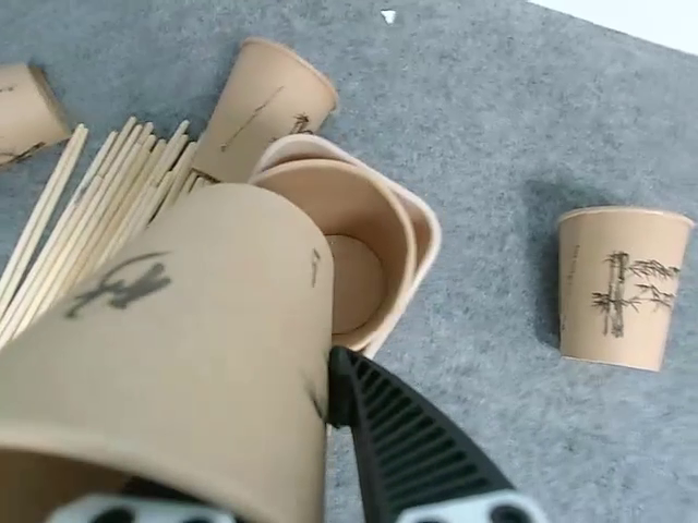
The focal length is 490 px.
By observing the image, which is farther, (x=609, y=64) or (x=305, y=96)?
(x=609, y=64)

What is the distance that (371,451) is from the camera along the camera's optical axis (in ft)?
0.306

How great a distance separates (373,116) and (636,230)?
0.191 m

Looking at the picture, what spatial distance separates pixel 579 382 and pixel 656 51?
10.10 inches

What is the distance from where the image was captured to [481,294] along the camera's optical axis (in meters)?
0.332

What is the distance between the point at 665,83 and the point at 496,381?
0.257 meters

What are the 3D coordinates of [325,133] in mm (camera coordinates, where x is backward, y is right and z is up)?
(-360, -27, 94)

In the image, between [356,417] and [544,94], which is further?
[544,94]

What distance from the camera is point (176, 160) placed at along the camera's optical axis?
35.2 centimetres

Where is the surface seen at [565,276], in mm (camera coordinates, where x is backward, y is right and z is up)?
(-305, 126, -9)

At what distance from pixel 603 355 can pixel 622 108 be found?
0.194 meters

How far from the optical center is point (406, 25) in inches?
14.90

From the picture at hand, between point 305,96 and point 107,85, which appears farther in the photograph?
point 107,85

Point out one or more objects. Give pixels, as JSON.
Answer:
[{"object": "paper cup", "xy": [184, 361]}]

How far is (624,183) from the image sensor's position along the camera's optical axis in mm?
349

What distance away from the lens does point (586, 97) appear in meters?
0.364

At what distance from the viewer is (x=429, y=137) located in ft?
1.175

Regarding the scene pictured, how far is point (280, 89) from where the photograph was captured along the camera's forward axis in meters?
0.295
